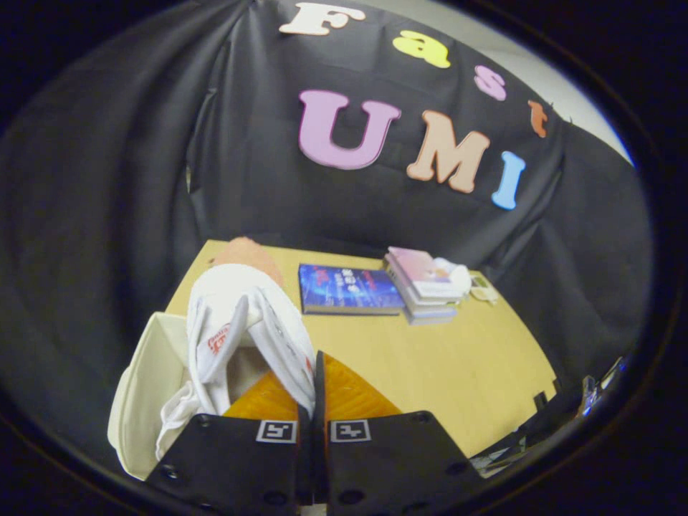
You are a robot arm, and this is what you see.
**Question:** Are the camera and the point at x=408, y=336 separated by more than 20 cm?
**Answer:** yes

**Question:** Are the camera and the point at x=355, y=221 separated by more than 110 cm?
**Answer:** no

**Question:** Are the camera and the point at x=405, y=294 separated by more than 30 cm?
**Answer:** yes

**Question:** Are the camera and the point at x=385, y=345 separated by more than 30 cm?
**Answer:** yes

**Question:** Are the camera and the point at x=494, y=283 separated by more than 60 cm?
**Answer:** yes

